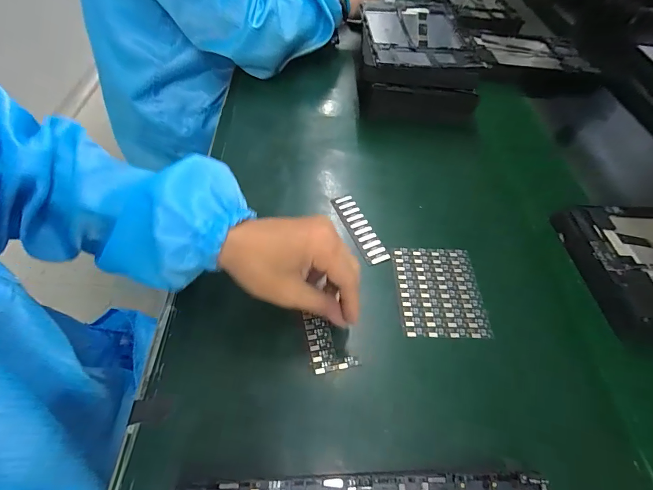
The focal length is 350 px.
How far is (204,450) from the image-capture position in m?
0.25

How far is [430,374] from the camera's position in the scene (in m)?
0.30

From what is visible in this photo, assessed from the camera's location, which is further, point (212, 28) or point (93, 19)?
point (93, 19)

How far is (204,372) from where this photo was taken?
0.29m

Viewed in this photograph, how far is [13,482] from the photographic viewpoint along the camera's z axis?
235mm

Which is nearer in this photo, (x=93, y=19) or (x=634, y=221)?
(x=634, y=221)

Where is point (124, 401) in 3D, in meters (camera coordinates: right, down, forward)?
(-0.221, 0.172, 0.388)

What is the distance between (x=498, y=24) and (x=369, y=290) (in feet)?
2.35

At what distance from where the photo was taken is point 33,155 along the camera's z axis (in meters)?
0.26

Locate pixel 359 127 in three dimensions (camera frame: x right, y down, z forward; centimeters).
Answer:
(4.7, -16.5, 49.9)

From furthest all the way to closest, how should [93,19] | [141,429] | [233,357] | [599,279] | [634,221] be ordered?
[93,19] > [634,221] > [599,279] > [233,357] > [141,429]

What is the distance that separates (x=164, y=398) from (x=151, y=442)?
0.03 m

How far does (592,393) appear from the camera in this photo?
34.7 centimetres

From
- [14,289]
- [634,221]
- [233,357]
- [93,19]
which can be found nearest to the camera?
[14,289]

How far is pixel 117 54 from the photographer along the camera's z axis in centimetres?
59.5

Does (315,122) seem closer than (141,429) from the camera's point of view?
No

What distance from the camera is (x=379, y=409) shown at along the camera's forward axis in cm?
28.1

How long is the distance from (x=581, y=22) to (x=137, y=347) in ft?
3.98

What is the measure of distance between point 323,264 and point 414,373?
0.13 meters

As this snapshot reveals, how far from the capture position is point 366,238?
1.244ft

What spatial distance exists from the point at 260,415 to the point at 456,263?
0.780 ft

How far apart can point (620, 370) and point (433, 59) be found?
1.370 feet

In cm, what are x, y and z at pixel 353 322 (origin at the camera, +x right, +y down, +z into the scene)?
(2.1, 6.2, 28.2)
